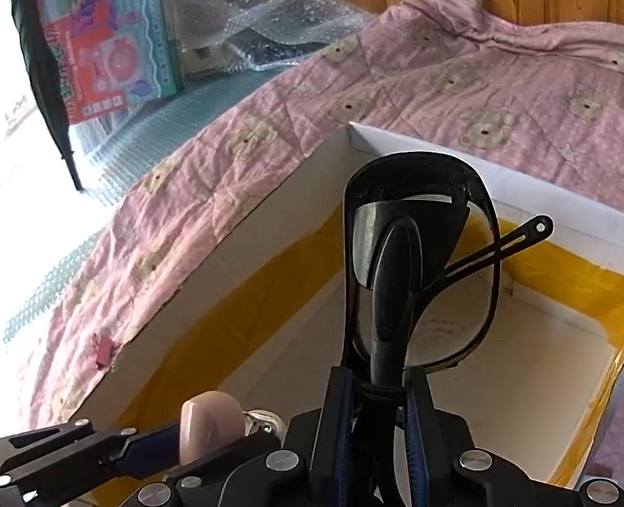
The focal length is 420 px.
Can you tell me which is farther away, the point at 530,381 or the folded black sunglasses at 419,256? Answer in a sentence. The point at 530,381 is more distant.
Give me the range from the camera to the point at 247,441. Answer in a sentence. The camera is 15.0 cm from the point at 247,441.
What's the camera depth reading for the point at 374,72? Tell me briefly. Maybe 52.0 cm.
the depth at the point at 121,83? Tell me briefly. Roughly 73.5 cm.
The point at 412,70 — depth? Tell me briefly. Estimated at 50.3 cm.
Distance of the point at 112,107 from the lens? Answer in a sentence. It's about 76.0 cm away.
